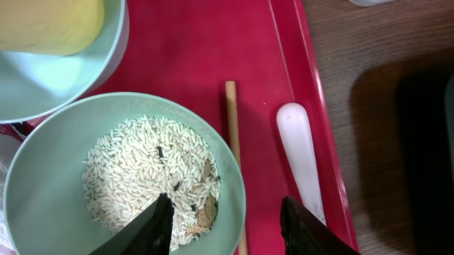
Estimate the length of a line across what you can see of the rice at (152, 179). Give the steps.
Real span ≈ 9.2 cm
Edges: (86, 160), (218, 198)
Apparent span = √((218 − 86)² + (198 − 160)²) = 137 px
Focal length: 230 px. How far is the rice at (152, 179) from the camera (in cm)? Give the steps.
Depth = focal length × real span ÷ apparent span = 230 × 9.2 ÷ 137 = 15.4 cm
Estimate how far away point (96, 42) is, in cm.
14.2
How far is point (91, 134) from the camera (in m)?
0.145
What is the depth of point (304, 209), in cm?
8.0
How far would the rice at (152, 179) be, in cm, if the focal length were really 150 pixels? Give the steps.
Depth = focal length × real span ÷ apparent span = 150 × 9.2 ÷ 137 = 10.1 cm
